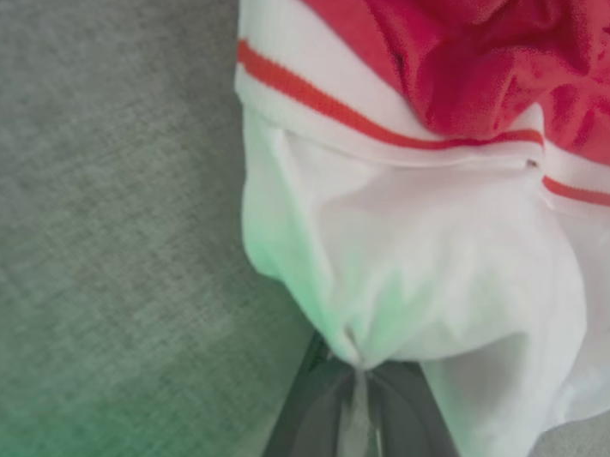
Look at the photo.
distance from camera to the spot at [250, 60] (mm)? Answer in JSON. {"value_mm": 80}
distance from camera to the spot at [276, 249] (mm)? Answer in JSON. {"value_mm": 83}
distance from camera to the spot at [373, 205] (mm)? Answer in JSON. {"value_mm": 80}
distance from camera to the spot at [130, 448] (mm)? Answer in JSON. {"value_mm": 82}
